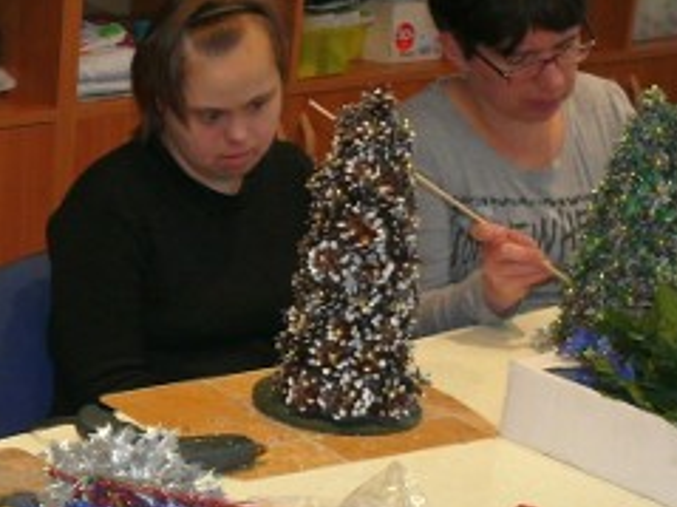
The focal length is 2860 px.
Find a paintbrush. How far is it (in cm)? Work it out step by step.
Pixel: (454, 202)
Edges: (307, 103), (570, 281)
Apparent size = √((570 - 307)² + (281 - 103)²) = 318 px
Real size ≈ 32.2 cm
Depth = focal length × real size / apparent size = 2860 × 32.2 / 318 = 289.6 cm
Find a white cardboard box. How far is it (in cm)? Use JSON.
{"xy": [630, 446], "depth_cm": 246.8}
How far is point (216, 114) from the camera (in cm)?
284.6
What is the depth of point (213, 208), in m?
2.926
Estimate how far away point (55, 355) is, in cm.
281.3
